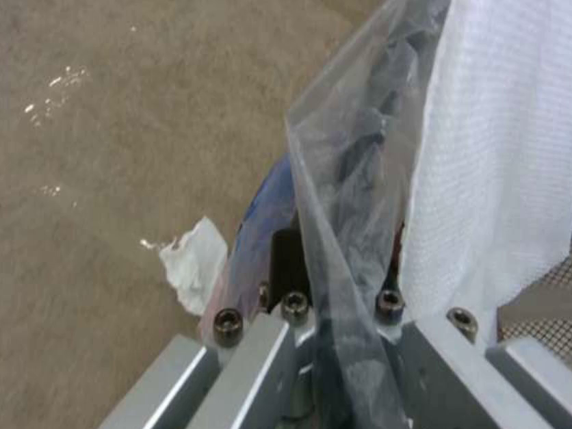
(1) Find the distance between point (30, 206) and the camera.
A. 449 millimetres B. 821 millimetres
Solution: A.
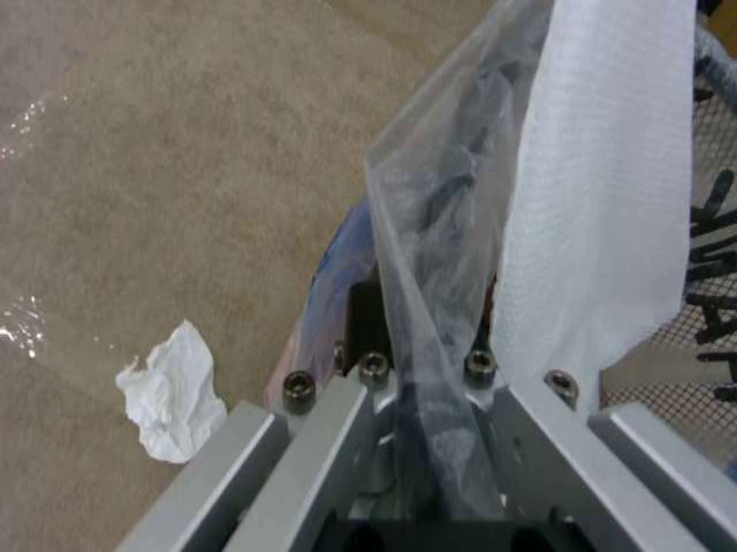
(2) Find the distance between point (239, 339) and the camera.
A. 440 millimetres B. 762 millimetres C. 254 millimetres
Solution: A.
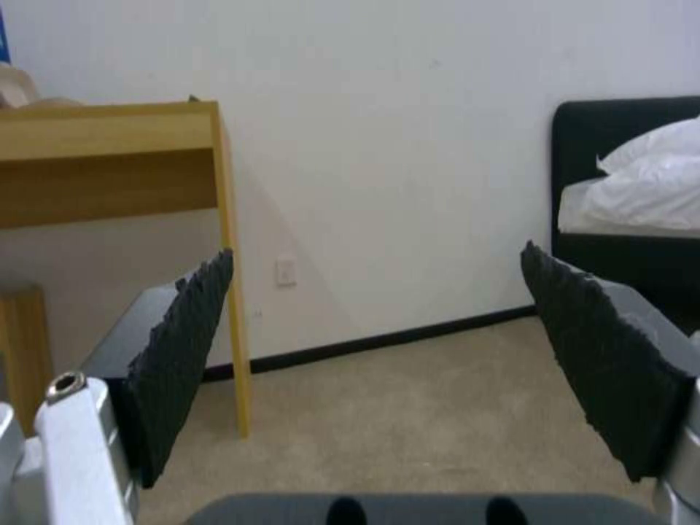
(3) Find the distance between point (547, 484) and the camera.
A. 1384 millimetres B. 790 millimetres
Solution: B.
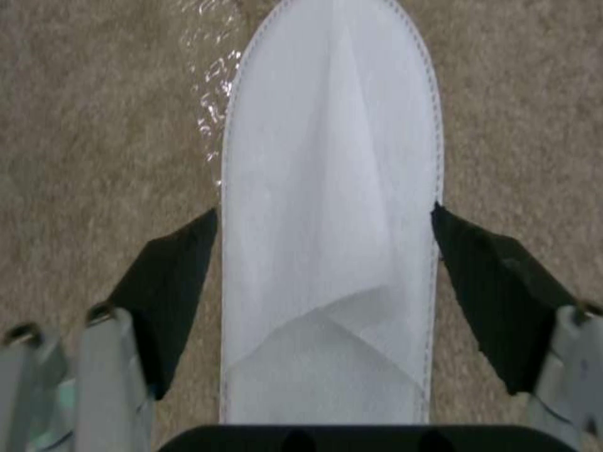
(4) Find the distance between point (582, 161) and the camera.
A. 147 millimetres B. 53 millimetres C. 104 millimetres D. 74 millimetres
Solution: A.
